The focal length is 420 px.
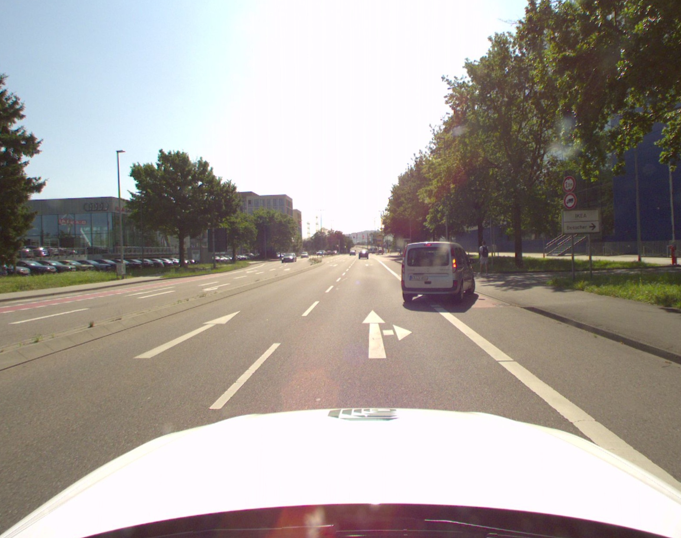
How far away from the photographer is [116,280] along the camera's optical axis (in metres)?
32.6

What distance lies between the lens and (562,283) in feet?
47.1

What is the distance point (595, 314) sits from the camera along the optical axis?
8.61 meters

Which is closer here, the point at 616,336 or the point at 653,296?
the point at 616,336

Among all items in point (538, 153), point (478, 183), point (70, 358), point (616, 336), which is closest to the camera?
point (70, 358)

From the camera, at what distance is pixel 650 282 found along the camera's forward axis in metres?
13.1

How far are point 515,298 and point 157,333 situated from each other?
9.70 m

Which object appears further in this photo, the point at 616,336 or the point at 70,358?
the point at 616,336

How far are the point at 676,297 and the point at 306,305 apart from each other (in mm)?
9223

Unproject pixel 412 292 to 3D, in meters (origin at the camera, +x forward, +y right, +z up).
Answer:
(11.98, 2.10, -0.66)

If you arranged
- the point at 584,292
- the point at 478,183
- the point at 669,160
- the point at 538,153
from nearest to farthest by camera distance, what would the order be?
the point at 584,292 → the point at 669,160 → the point at 538,153 → the point at 478,183

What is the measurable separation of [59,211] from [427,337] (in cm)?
7834

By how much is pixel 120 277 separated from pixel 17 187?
37.4 ft

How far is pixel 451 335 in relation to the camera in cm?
743

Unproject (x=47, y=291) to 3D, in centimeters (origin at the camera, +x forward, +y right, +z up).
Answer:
(2468, -1665, -121)

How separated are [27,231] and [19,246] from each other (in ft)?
3.25

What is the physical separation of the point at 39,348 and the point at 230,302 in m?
6.71

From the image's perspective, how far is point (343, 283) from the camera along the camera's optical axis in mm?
20077

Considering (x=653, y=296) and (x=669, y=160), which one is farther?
(x=669, y=160)

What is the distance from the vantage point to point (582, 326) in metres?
7.89

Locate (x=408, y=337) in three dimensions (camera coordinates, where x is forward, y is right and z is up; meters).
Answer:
(7.31, 1.20, -1.17)

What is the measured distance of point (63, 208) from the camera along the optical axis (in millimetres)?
69188

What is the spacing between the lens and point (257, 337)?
7605mm
